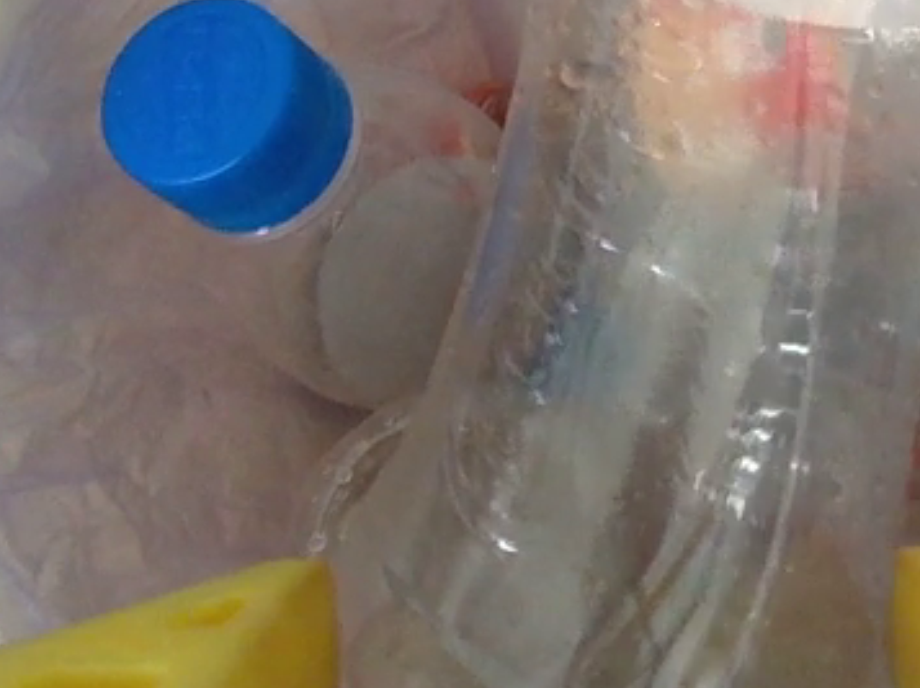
If the robot kept only the left half of the image, would the blue cap @ column 225, row 117 still be visible? Format: JSON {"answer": "yes"}
If this photo were placed immediately to the left of another photo, would the blue cap @ column 225, row 117 be closer to the join than to this photo's outer edge? Format: JSON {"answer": "no"}
